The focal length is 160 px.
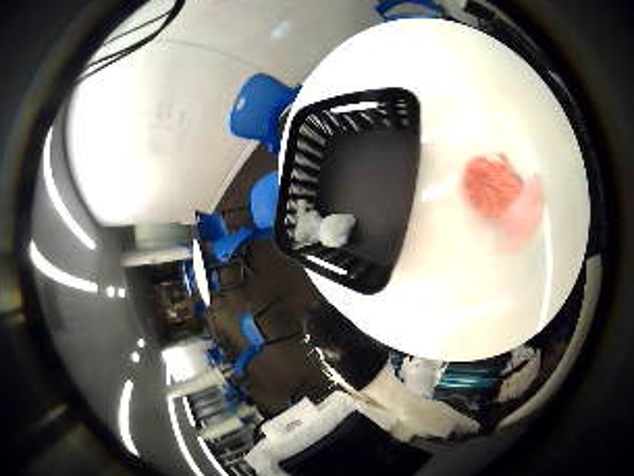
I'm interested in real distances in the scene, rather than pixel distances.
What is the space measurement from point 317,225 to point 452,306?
370mm

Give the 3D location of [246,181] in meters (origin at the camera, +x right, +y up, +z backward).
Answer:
(-1.165, 0.915, -2.338)

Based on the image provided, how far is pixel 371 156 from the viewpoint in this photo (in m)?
0.340

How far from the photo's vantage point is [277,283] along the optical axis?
2027 mm

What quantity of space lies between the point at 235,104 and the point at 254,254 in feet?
6.590

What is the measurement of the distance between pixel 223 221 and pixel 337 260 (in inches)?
72.78

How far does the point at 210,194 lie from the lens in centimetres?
279.8

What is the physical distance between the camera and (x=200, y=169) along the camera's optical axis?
2.028 meters

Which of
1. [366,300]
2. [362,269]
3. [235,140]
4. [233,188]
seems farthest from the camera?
[233,188]

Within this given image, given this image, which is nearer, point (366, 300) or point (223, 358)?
point (366, 300)

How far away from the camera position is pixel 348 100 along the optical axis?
0.240 metres

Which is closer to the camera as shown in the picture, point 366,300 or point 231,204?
point 366,300

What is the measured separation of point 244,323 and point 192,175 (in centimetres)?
245.2

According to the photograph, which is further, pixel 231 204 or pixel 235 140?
pixel 231 204

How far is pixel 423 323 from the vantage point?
296 millimetres

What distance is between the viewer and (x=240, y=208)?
2.103 m

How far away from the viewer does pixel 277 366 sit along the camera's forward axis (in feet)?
7.625

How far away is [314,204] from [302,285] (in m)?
1.441

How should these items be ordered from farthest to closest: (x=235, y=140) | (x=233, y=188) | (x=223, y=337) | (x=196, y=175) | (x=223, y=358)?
(x=223, y=337), (x=223, y=358), (x=233, y=188), (x=196, y=175), (x=235, y=140)

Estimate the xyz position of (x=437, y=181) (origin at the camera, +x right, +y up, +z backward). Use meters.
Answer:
(0.249, 0.113, -0.258)

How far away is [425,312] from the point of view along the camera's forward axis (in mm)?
293

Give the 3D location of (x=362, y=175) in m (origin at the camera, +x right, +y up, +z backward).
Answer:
(0.113, 0.154, -0.361)

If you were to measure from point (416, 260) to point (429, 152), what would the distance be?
0.236 metres
